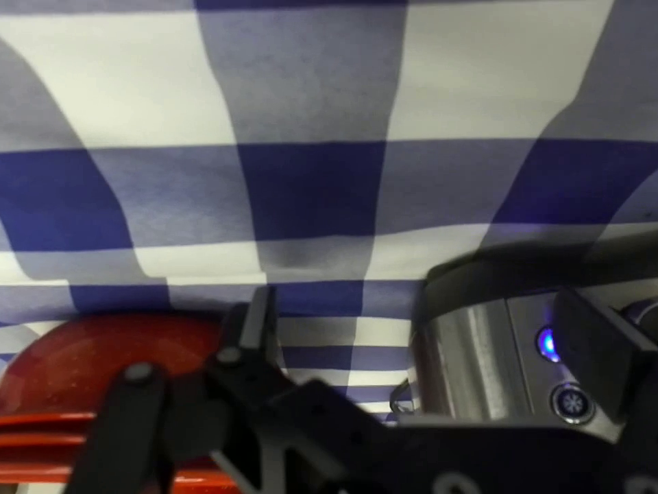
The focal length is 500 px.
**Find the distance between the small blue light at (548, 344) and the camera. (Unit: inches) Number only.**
7

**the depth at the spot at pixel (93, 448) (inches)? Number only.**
3

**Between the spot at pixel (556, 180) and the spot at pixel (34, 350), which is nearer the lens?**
spot at pixel (556, 180)

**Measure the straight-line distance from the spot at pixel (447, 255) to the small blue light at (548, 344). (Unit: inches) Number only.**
2

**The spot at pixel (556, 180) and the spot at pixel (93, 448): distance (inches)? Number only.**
6

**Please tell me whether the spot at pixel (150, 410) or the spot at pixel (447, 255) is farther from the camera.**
spot at pixel (447, 255)

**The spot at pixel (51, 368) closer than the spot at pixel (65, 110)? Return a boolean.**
false

